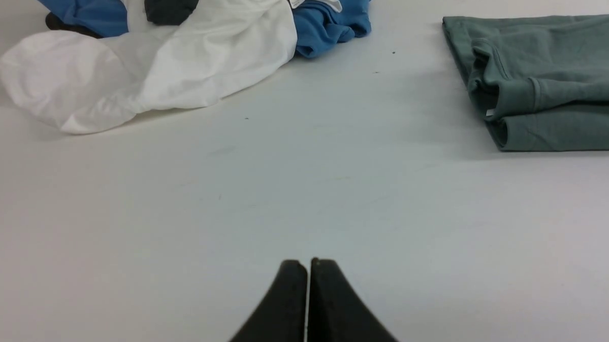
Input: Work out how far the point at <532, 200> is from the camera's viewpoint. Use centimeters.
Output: The point at <532, 200> appears at a camera distance of 30.6 cm.
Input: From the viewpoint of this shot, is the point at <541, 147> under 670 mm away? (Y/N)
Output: Y
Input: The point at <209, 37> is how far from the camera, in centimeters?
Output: Relative to the camera, the point at <209, 37> sits at a depth of 43.9 cm.
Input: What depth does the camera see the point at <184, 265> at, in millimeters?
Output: The point at <184, 265> sits 283 mm from the camera.
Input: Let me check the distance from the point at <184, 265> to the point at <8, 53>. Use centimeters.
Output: A straight line from the point at <184, 265> to the point at <8, 53> would be 30.1 cm long.
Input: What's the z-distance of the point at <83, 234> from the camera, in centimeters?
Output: In camera coordinates, the point at <83, 234> has a depth of 30.8 cm.
